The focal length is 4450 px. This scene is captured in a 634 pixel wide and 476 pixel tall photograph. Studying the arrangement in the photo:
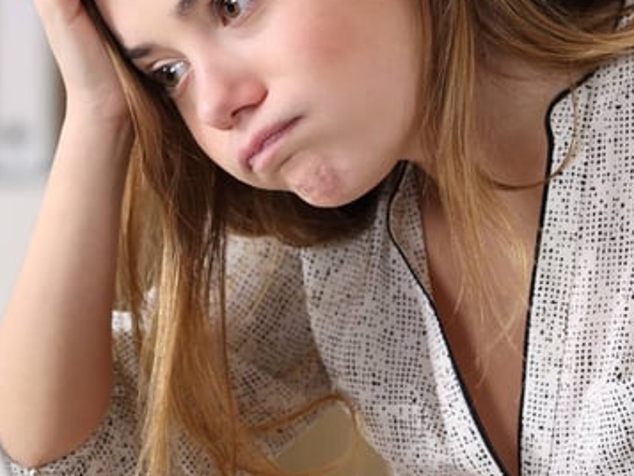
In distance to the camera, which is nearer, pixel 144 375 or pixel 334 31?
pixel 334 31

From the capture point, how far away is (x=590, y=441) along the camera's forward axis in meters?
2.41

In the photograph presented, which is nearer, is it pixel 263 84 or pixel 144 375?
pixel 263 84

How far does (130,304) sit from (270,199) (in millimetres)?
106

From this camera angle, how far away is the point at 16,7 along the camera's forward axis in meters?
5.41

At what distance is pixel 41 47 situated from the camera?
5.42m

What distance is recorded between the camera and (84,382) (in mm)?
2572

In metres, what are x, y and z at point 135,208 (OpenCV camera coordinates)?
(-0.11, -0.02, 2.64)

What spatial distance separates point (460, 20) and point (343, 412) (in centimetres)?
56

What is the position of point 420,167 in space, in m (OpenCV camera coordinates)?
(0.06, -0.04, 2.64)

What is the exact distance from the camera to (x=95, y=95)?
8.29 ft

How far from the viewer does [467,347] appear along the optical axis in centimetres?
258

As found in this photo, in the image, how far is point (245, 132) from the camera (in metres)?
2.24

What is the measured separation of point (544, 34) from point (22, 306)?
13.7 inches

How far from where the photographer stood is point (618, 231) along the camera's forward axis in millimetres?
2414

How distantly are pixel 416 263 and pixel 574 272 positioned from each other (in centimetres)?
21

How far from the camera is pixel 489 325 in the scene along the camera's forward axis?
2.56 m

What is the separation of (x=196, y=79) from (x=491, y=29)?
0.27 metres

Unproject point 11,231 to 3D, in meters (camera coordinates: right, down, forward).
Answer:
(-0.32, -0.01, 4.71)

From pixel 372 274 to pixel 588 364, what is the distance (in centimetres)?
28
